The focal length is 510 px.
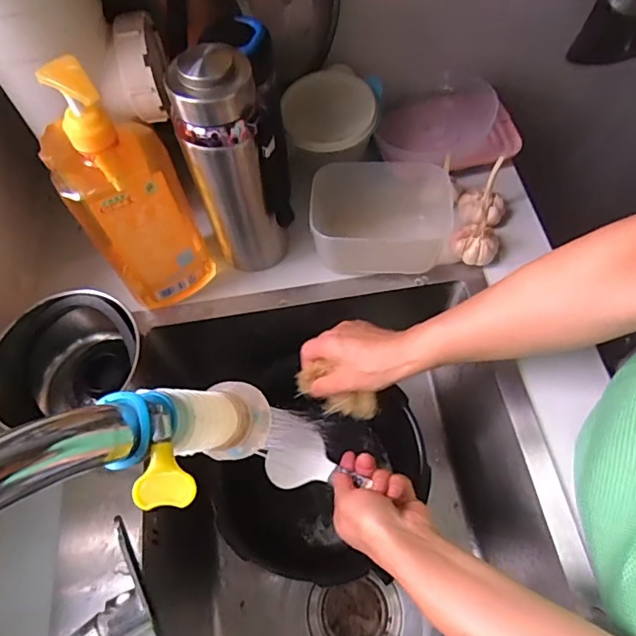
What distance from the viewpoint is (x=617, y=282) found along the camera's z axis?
13.52 inches

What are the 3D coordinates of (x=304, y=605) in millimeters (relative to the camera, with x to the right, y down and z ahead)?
(-16, 346, 618)

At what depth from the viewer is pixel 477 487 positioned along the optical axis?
2.146ft

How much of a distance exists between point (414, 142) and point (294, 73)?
16.8 centimetres

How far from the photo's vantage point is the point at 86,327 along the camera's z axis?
0.52 m

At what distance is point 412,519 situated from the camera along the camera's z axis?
0.40m

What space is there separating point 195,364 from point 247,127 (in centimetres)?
28.0

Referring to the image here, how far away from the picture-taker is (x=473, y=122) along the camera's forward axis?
633 mm

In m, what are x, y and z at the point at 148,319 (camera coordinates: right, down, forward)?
(-0.187, 0.001, 0.560)

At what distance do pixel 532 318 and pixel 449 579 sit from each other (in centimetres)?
19.5

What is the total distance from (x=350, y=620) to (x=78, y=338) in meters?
0.45

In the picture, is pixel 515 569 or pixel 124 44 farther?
pixel 515 569

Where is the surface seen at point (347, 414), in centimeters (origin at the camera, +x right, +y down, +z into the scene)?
(3.0, 9.9, 52.4)

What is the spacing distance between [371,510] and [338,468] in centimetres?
10.0

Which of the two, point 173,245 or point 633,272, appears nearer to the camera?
point 633,272

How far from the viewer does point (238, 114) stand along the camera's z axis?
405 mm

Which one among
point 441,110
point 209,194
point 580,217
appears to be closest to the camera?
point 209,194

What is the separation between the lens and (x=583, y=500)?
0.45 metres

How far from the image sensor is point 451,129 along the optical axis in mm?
627

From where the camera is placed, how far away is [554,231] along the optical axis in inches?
41.65

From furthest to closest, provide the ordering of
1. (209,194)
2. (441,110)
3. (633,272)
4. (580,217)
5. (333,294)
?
(580,217) → (441,110) → (333,294) → (209,194) → (633,272)

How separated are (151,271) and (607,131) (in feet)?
2.58

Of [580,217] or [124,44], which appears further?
[580,217]
